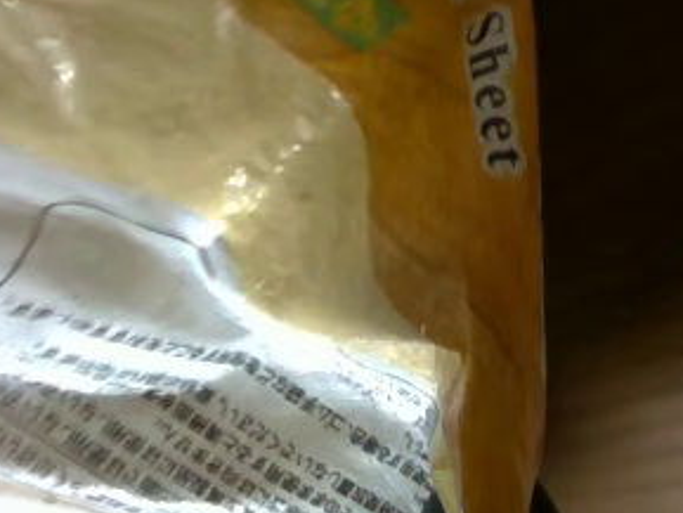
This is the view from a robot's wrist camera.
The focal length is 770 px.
Can you tell how far the surface at <618, 254> is from the camera, in centimetres? Format: JSON
=> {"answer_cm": 7.9}
Work out which of the surface at <190, 100> and the surface at <204, 419> is closer to the camera. Format: JSON
=> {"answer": "surface at <190, 100>"}
What's the range from the camera to the surface at <320, 374>, in centimetres? Format: JSON
=> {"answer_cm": 11.7}
In this picture, how far from the camera is the surface at <126, 270>, in centimetres? Format: JSON
=> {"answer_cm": 12.9}
Does the surface at <568, 244> or the surface at <282, 121> sit farther from the camera? Format: JSON
=> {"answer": "surface at <282, 121>"}
Distance of the surface at <190, 100> relative to the surface at <126, 270>, in centimetres? Format: JSON
=> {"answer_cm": 3.3}
Compute the norm of the vector from the surface at <320, 374> to the surface at <618, 254>. (in centimetres) Format: JSON
=> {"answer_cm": 5.3}
